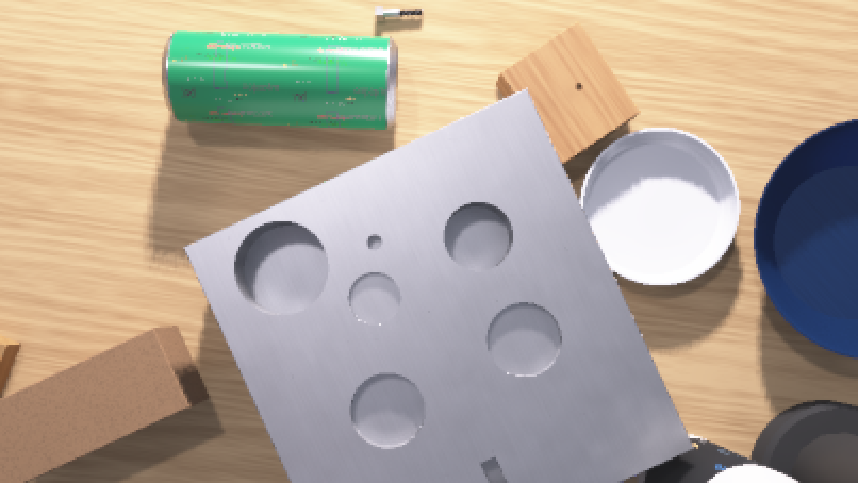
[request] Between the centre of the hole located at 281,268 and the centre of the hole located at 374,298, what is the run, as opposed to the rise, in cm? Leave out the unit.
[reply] 5.3
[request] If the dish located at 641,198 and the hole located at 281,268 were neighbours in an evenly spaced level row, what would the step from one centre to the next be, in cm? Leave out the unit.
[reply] 22.1
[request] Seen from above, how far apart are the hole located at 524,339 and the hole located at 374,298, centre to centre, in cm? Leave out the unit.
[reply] 8.2
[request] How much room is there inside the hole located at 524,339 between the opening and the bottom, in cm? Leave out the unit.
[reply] 0.6
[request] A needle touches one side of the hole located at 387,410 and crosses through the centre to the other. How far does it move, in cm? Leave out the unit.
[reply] 4.0
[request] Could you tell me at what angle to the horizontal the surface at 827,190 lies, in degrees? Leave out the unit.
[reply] 0
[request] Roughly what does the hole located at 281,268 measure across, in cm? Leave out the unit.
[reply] 5.1
